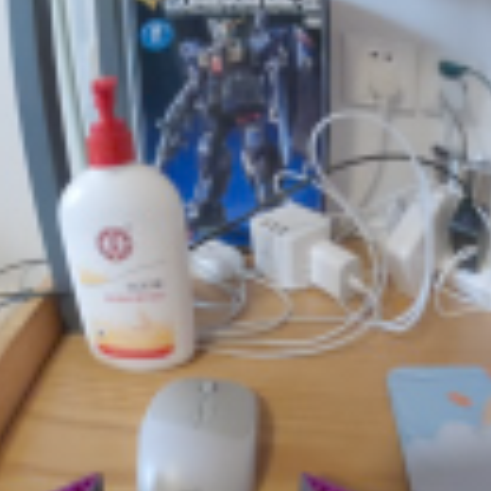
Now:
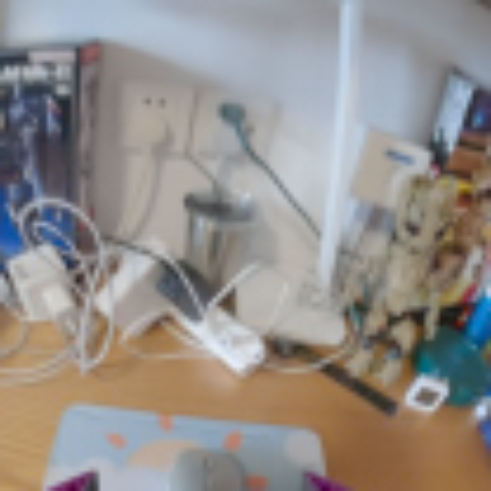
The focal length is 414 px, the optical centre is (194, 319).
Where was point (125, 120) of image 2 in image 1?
[353, 73]
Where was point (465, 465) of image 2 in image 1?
out of view
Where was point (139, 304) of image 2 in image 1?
[432, 249]
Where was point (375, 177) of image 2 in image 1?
out of view
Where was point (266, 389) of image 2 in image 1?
out of view
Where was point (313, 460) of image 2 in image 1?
out of view
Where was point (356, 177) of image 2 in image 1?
out of view
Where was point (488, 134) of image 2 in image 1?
out of view
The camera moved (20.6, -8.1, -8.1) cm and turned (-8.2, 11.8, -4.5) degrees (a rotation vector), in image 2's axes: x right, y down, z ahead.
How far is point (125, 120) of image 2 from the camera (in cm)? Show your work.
Match in image 1: (353, 73)
Lens distortion: too large to triangulate
Depth ~ 44.7 cm
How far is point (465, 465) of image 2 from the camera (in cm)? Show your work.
Match in image 1: out of view, so can't triangulate
Depth ~ 38.4 cm
